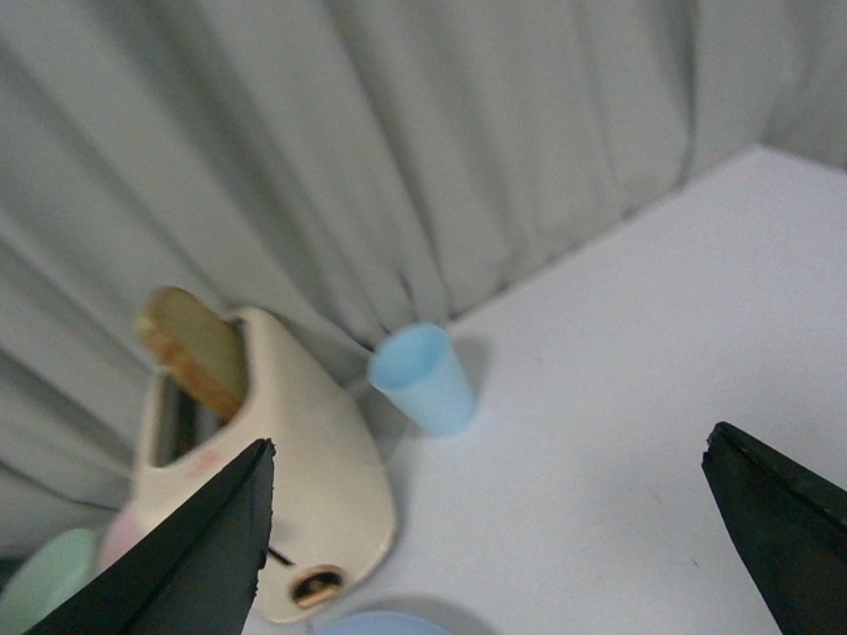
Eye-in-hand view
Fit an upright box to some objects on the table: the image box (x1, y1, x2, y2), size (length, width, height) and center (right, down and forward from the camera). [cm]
1. light blue cup: [368, 323, 476, 434]; [7.7, 7.6, 8.4]; [0.3, 6.3, 48.1] cm

